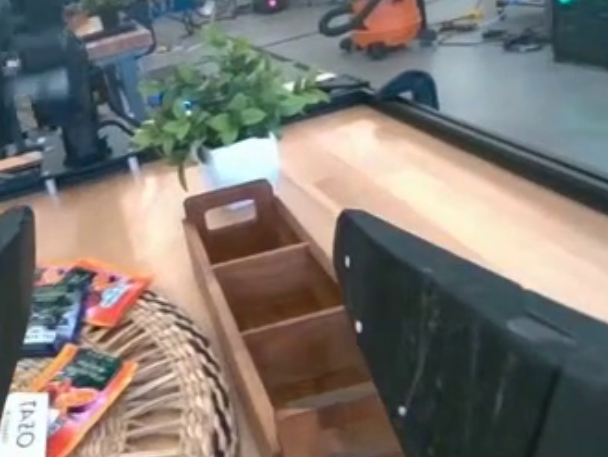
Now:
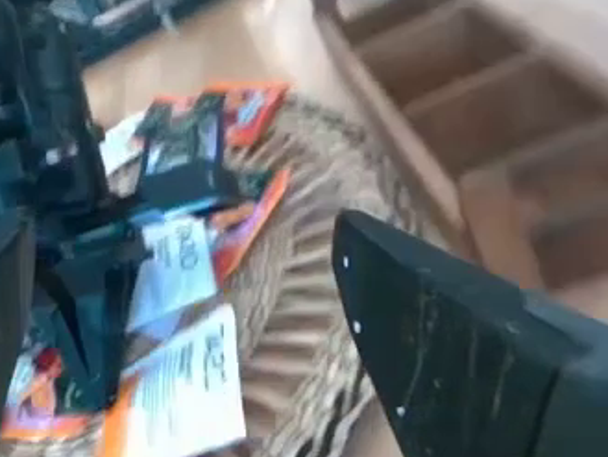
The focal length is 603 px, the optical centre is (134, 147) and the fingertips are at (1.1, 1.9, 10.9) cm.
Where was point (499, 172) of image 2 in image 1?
[311, 410]
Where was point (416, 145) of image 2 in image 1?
[249, 366]
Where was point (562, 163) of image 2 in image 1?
[360, 408]
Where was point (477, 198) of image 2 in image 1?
[290, 428]
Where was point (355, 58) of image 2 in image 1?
[212, 273]
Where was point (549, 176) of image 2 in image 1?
[349, 417]
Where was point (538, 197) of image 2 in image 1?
[338, 432]
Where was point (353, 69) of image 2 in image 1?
[208, 282]
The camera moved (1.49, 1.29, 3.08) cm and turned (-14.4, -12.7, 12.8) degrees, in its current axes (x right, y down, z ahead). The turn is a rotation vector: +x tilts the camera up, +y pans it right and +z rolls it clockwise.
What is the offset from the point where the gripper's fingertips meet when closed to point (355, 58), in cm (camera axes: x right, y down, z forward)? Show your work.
In image 1: (212, 273)
Lens distortion: small
With the camera's turn undone = (212, 273) rotated by (14.4, 12.7, -12.8) degrees = (362, 86)
Parallax in y = 86 − 58 = 28 px
Pixels from centre = 86 − 147 = -61 px
Depth = (focal length × move down − pixels from centre × move ahead) / parallax = (603 × 1.29 − (-61) × 3.08) / 28 = (777.87 − (-187.88)) / 28 = 965.75 / 28 = 34.5 cm
Right of the camera = (x − centre x) × depth / focal length = (355 − 134) × 34.5 / 603 = 12.6 cm
Down from the camera = (y − centre y) × depth / focal length = (58 − 147) × 34.5 / 603 = -5.1 cm
Offset = (right, down, depth) − fingertips = (12.6, -5.1, 34.5) − (1.1, 1.9, 10.9) = (11.5, -7.0, 23.6) cm
Between the fingers? no
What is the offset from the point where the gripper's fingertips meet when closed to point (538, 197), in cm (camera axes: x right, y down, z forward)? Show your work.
In image 1: (338, 432)
Lens distortion: small, but the point shifts too little to triangulate reliably
Estimated depth ≈ 20.3 cm
Right of the camera ≈ 13.8 cm
Down from the camera ≈ 1.7 cm
Offset = (right, down, depth) − fingertips = (13.8, 1.7, 20.3) − (1.1, 1.9, 10.9) = (12.7, -0.2, 9.4) cm
Between the fingers? no
